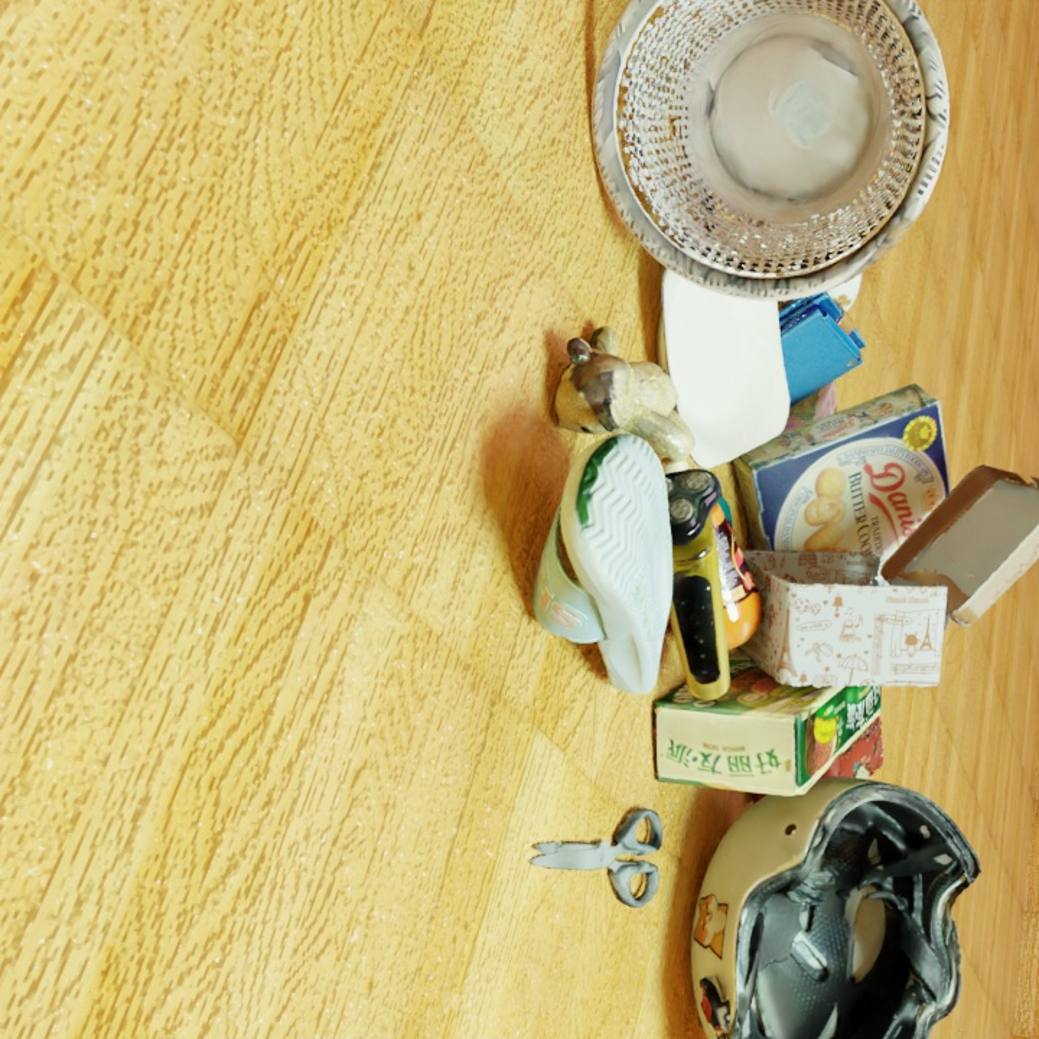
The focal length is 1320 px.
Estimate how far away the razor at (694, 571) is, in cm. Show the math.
Edge pixels: (691, 468), (704, 699)
Physical span across the view ≈ 16.0 cm
Apparent span = √((704 − 691)² + (699 − 468)²) = 231 px
Depth = focal length × physical span ÷ apparent span = 1320 × 16.0 ÷ 231 = 91.4 cm
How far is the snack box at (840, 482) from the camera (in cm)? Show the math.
Edge pixels: (734, 471), (947, 471)
Physical span across the view ≈ 18.7 cm
Apparent span = 947 − 734 = 213 px
Depth = focal length × physical span ÷ apparent span = 1320 × 18.7 ÷ 213 = 115.9 cm
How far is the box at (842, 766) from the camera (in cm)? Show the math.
Edge pixels: (747, 802), (882, 726)
Physical span across the view ≈ 14.1 cm
Apparent span = √((882 − 747)² + (802 − 726)²) = 155 px
Depth = focal length × physical span ÷ apparent span = 1320 × 14.1 ÷ 155 = 120.1 cm
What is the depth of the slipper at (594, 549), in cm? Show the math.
Edge pixels: (653, 450), (611, 682)
Physical span across the view ≈ 14.3 cm
Apparent span = √((653 − 611)² + (682 − 450)²) = 236 px
Depth = focal length × physical span ÷ apparent span = 1320 × 14.3 ÷ 236 = 80.0 cm
